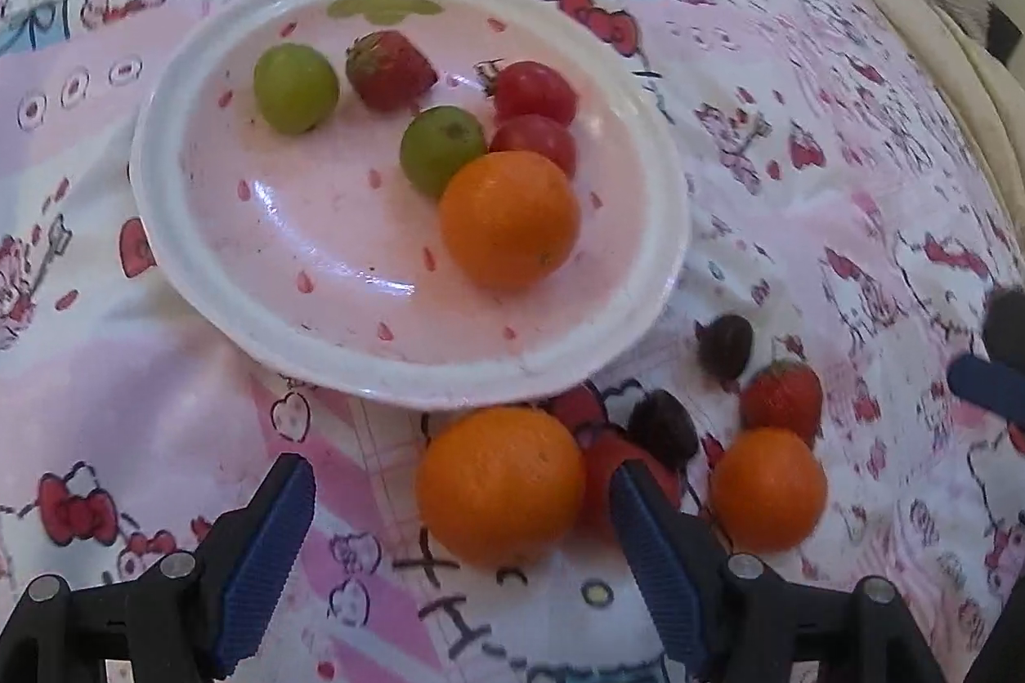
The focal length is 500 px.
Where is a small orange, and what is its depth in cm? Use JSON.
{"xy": [508, 213], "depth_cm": 13.8}
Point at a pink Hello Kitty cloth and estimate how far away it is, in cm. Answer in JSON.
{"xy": [831, 213], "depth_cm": 21.7}
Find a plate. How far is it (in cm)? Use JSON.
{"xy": [304, 246], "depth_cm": 15.4}
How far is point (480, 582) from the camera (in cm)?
12.6
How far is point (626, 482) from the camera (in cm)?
10.2
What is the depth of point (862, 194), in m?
0.225
